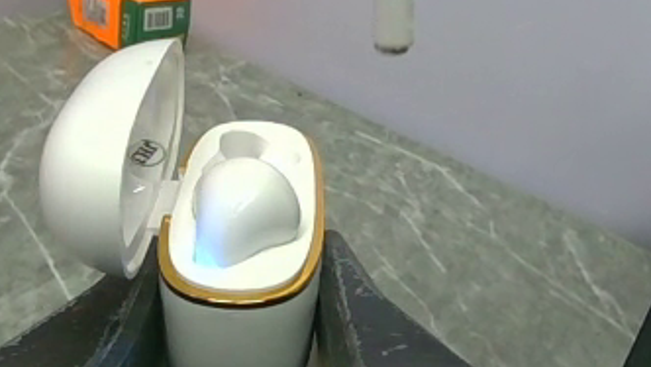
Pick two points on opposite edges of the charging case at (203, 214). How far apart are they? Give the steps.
Real size ≈ 5.2 cm
Endpoints: (92, 71), (308, 350)
Apparent size = √((308 - 92)² + (350 - 71)²) = 353 px
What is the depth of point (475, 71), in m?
0.777
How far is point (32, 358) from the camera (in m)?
0.084
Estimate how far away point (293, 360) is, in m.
0.110
